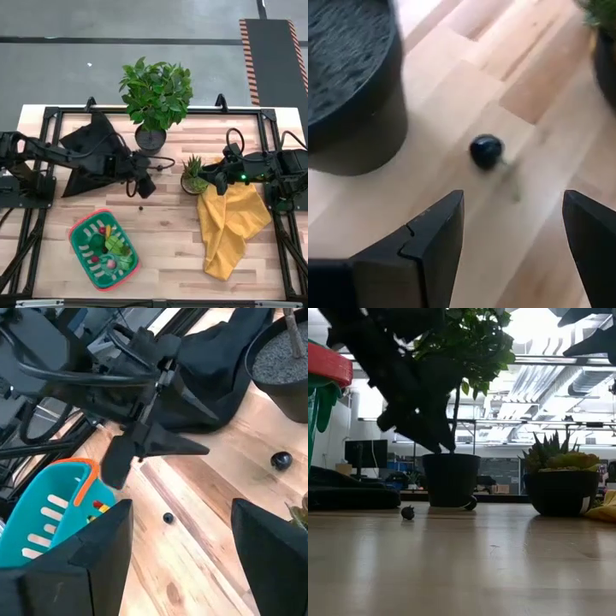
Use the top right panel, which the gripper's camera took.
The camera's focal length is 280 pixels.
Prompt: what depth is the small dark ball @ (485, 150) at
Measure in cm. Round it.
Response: The depth of the small dark ball @ (485, 150) is 20 centimetres.

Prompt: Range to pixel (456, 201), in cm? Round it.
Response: Pixel (456, 201) has a depth from the camera of 9 centimetres.

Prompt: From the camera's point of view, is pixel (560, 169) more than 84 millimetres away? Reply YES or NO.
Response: YES

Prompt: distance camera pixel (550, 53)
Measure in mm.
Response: From the viewpoint of this photo, pixel (550, 53) is 247 millimetres away.

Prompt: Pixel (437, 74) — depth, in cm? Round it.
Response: Pixel (437, 74) has a depth from the camera of 25 centimetres.

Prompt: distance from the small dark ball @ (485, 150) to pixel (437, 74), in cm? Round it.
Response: As the crow flies, the small dark ball @ (485, 150) to pixel (437, 74) is 9 centimetres.

